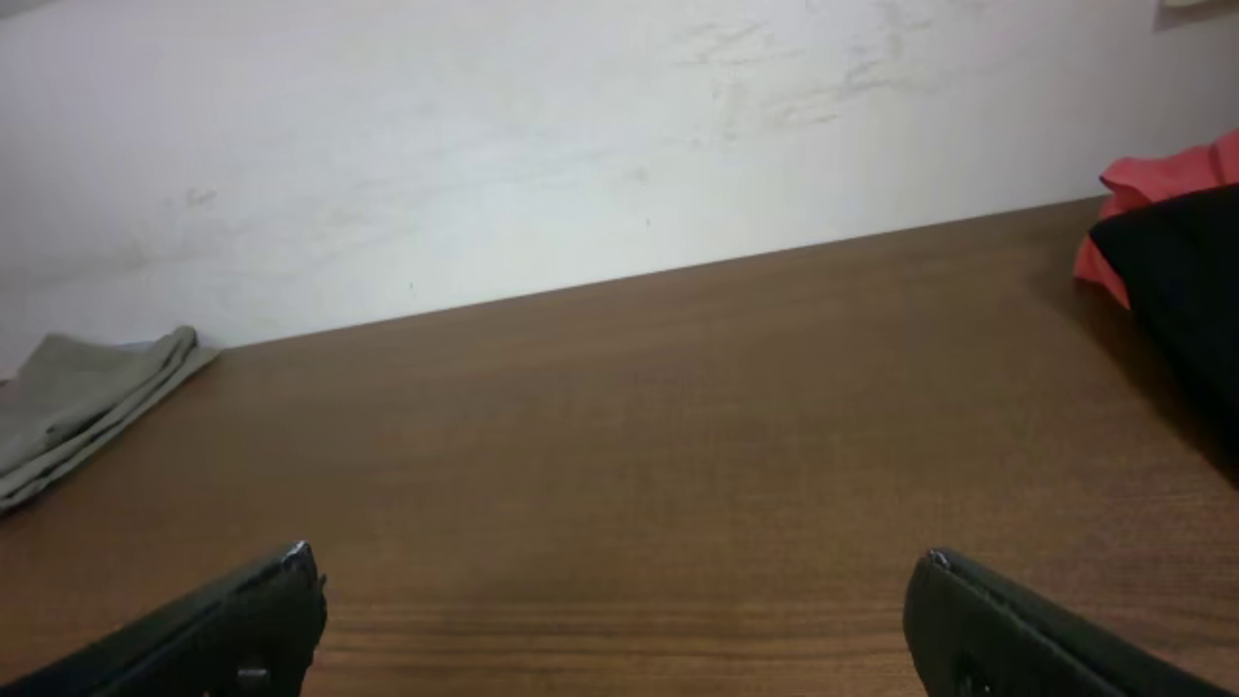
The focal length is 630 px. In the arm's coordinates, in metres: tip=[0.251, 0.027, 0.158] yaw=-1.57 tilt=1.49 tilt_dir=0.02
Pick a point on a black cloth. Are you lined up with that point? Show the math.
Black cloth: pixel (1168, 244)
Going straight down, the gripper lands: below the picture
Error right in the picture ≈ 0.311 m
Error up in the picture ≈ 0.295 m
Picture right, in the arm's axes = (cos(yaw), sin(yaw)) = (cos(-1.57), sin(-1.57)) = (0.001, -1.000)
Picture up, in the arm's axes = (-sin(yaw), cos(yaw)) = (1.000, 0.001)
Move = error right × picture right + error up × picture up = 0.311 × (0.001, -1.000) + 0.295 × (1.000, 0.001) = (0.295, -0.311) m
Target = tip + move = (0.251, 0.027) + (0.295, -0.311) = (0.546, -0.284) m
Length of the move = √(0.295² + (-0.311)²) = 0.429 m
Lined up (within 0.02 m)? 0.429 ≥ 0.02, so no
